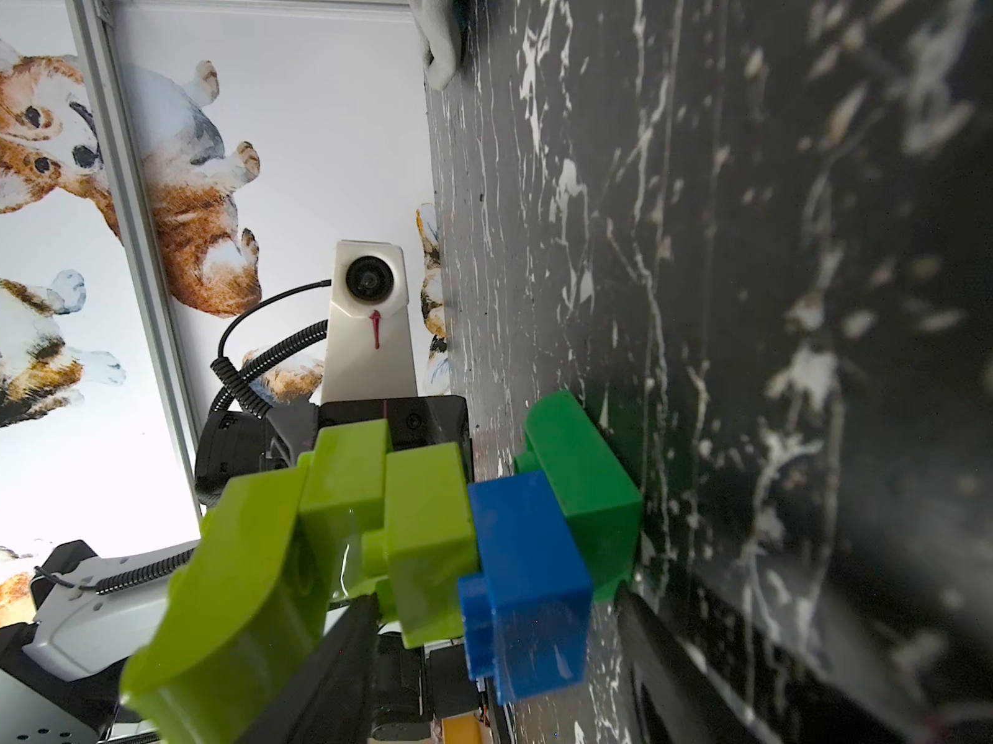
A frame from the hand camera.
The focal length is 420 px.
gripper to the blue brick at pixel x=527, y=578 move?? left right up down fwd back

right: 5mm, up: 19mm and back: 7mm

